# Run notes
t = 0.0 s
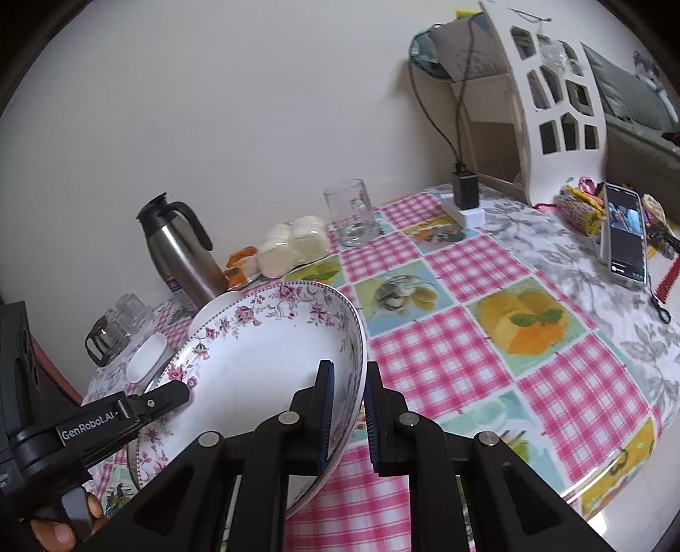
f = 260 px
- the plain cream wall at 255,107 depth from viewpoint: 47.7 cm
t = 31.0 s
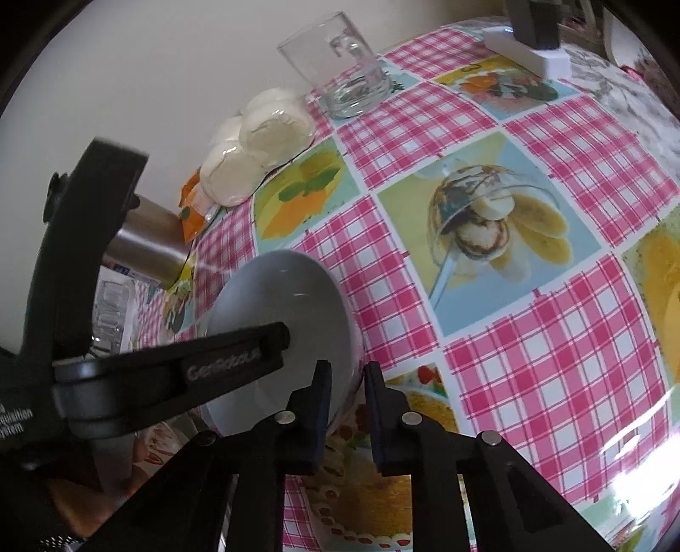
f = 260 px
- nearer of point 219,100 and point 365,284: point 365,284
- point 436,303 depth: 14.1 cm
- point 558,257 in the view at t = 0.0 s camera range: 28.7 cm
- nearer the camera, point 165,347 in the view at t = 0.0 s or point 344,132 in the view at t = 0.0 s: point 165,347 in the view at t = 0.0 s
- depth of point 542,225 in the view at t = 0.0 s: 35.3 cm
